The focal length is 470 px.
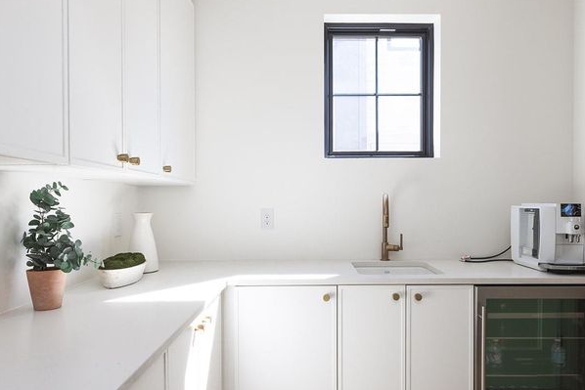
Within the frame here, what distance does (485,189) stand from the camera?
2.75 m

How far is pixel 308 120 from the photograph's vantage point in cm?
273

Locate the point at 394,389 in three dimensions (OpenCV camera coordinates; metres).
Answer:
(0.47, 0.90, 2.11)

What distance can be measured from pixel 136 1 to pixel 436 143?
5.92 ft

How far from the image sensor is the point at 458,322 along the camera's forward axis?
6.98 feet

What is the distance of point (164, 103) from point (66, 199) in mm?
605

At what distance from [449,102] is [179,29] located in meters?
1.55

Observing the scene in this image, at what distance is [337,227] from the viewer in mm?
2706

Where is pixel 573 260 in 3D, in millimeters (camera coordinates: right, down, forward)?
(1347, 317, 2260)

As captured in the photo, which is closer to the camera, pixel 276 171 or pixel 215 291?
pixel 215 291

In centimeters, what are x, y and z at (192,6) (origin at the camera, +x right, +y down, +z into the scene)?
(-56, -104, 264)

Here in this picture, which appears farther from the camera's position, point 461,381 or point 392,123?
point 392,123

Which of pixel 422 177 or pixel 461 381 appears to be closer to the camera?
pixel 461 381

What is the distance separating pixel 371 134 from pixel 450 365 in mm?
1375

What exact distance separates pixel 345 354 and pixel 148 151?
1.24 metres

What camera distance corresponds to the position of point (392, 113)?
2867 millimetres

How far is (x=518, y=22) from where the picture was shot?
2.80 meters

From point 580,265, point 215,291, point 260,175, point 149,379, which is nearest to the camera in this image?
point 149,379

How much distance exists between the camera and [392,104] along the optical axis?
2.87 metres

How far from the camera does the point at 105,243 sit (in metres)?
2.15

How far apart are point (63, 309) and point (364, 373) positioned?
1326mm

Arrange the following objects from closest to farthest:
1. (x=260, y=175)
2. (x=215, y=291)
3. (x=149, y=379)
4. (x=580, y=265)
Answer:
(x=149, y=379) → (x=215, y=291) → (x=580, y=265) → (x=260, y=175)

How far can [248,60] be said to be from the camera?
8.95 feet
